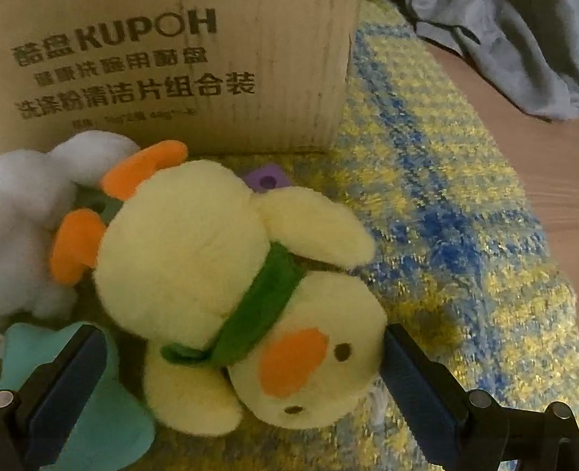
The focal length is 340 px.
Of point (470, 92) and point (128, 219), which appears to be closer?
point (128, 219)

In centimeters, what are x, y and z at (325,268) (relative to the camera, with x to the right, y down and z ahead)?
(1.2, 1.1, 11.4)

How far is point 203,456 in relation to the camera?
0.11 meters

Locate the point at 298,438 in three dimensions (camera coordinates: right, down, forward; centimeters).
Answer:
(0.6, 8.1, 11.8)

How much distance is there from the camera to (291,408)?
0.10 metres

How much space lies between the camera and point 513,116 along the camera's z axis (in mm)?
266

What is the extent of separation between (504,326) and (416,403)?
10.1 centimetres

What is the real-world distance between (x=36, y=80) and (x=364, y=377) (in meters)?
0.20

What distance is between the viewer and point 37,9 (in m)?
0.09

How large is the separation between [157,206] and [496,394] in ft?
0.56

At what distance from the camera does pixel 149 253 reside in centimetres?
9.4

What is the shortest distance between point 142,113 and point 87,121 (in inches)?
1.30

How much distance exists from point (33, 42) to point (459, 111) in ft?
0.97

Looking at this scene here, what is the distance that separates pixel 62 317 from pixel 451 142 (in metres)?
0.26

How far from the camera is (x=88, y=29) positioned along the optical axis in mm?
108

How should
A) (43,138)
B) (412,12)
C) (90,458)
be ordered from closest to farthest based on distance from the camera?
(90,458) → (43,138) → (412,12)

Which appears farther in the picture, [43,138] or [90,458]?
[43,138]

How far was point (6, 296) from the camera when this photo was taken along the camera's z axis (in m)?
0.10

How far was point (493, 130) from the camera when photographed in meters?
0.25

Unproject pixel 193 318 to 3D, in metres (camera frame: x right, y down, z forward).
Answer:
(-0.027, 0.024, 0.093)

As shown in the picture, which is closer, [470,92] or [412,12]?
[470,92]

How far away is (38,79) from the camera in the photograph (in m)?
0.12

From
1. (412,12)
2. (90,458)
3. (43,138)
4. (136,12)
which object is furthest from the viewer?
(412,12)
